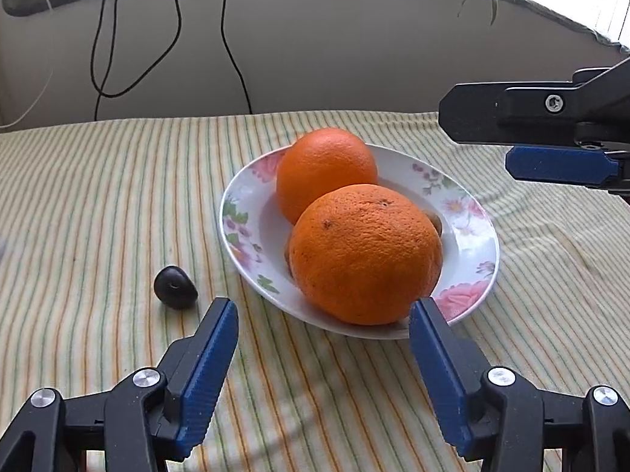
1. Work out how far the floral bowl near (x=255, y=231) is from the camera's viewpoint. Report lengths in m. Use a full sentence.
The z-distance from the camera to the floral bowl near (x=255, y=231) is 0.221 m.
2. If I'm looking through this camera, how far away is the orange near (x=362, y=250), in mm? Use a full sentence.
The orange near (x=362, y=250) has a depth from the camera of 148 mm.
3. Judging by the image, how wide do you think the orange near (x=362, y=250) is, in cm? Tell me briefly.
The orange near (x=362, y=250) is roughly 6.8 cm across.
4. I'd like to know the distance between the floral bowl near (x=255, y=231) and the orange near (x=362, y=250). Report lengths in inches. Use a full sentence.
The segment joining the floral bowl near (x=255, y=231) and the orange near (x=362, y=250) has a length of 3.6 in.
